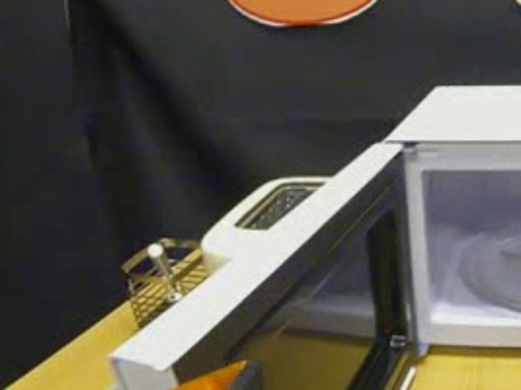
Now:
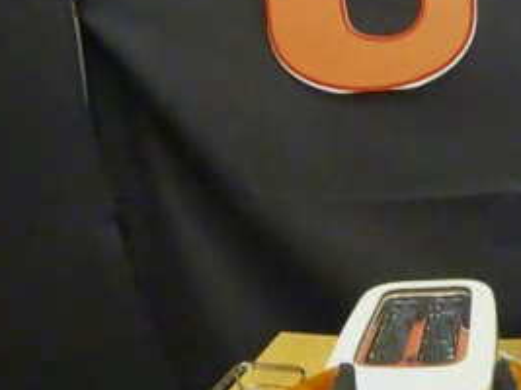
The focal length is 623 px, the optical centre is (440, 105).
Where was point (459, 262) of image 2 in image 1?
hidden
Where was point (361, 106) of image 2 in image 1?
[293, 38]
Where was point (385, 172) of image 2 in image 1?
[309, 96]
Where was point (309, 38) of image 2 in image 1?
out of view
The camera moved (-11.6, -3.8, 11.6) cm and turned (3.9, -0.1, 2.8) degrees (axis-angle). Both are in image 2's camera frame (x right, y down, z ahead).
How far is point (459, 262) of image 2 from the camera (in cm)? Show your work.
Match in image 1: hidden, so can't triangulate
Depth: about 74.3 cm
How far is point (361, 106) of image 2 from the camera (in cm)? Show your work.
Match in image 1: (293, 38)
Lens distortion: too large to triangulate
Depth: about 74.3 cm
